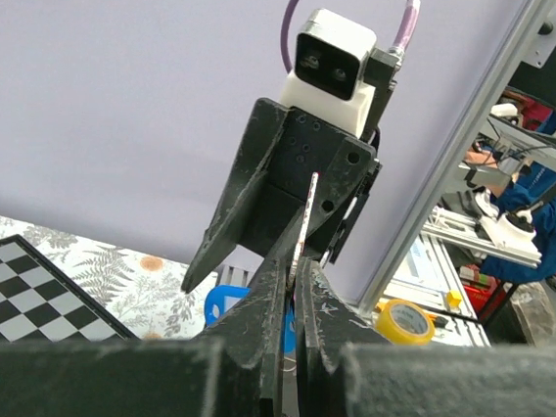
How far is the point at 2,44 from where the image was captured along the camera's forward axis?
25.74 inches

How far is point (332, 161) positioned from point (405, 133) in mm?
466

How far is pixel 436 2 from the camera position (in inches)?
22.84

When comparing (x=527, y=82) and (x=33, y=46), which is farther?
(x=527, y=82)

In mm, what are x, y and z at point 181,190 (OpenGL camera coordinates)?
(-170, 32, -760)

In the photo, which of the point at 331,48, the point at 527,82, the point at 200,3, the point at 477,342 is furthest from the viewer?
the point at 477,342

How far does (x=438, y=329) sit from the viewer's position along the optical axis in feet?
2.845

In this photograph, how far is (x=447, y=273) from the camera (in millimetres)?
1059

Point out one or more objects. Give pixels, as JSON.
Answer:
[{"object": "keyring", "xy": [308, 213]}]

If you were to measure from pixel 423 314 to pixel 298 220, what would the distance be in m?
0.664

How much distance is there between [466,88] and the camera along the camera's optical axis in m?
0.636

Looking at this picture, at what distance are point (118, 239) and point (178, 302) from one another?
19.0 centimetres

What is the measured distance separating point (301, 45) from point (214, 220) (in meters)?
0.111

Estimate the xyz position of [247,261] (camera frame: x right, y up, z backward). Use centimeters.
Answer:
(-5.7, -10.2, -80.6)

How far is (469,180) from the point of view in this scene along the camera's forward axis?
816 millimetres

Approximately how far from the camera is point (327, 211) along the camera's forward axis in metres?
0.247

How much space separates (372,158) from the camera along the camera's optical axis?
0.813ft

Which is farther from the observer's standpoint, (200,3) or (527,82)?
(527,82)
